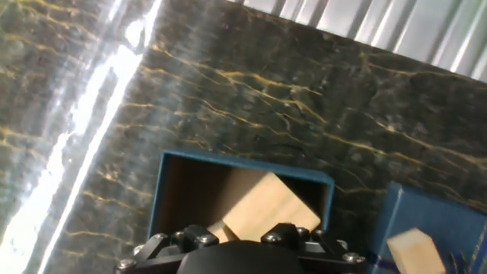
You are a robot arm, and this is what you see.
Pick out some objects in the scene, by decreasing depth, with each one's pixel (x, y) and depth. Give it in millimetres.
- blue open box: [194, 186]; 346 mm
- blue box: [455, 229]; 302 mm
- wooden block: [269, 202]; 285 mm
- wooden block: [413, 251]; 273 mm

